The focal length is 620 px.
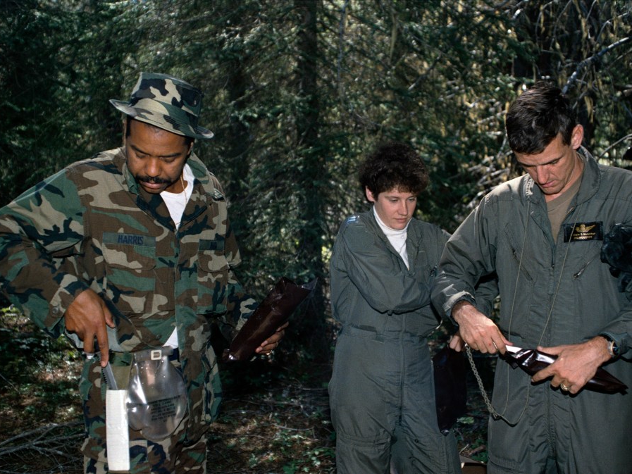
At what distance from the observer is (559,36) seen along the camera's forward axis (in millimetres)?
6749

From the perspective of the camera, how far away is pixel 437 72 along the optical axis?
6334 mm

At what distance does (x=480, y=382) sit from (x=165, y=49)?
486 centimetres

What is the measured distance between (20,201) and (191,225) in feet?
2.44

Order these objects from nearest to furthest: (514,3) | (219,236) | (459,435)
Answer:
(219,236) < (459,435) < (514,3)

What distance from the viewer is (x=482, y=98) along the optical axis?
6.20 metres

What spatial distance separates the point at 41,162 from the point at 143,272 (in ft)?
17.7

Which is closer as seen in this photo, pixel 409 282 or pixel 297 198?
pixel 409 282

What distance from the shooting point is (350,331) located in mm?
3451

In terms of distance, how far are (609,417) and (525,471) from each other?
16.8 inches

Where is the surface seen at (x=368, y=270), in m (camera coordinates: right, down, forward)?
(0.29, 0.18, 3.36)

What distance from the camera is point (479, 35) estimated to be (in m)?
5.97

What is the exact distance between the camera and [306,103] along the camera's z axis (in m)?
6.04

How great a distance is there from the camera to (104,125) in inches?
275

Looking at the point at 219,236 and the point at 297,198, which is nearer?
the point at 219,236

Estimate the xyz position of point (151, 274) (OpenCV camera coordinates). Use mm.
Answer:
(-739, 167, 2759)

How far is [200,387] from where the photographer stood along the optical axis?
293 centimetres

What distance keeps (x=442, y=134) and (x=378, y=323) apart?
11.0 ft

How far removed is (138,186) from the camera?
9.12ft

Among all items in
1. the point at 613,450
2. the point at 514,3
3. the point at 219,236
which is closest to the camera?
the point at 613,450

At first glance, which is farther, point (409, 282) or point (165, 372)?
point (409, 282)

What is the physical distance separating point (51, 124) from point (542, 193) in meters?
6.15

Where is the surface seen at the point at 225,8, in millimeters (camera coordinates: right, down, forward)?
(-928, -2337, 6283)
